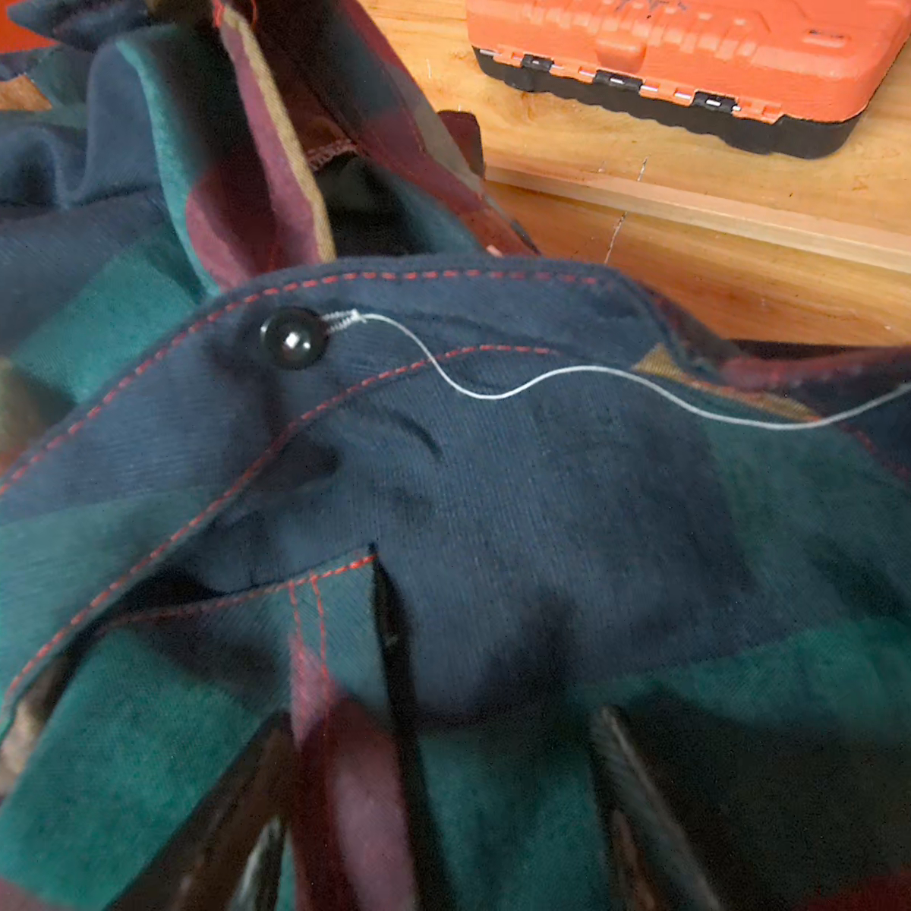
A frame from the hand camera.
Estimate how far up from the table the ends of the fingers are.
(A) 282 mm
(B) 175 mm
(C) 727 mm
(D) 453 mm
B
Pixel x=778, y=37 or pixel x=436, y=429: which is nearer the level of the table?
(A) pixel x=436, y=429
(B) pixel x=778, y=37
B
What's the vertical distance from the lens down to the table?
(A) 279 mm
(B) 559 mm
A
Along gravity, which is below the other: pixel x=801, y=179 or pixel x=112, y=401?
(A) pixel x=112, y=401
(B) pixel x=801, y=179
B
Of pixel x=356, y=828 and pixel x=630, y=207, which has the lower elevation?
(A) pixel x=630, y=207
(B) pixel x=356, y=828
A
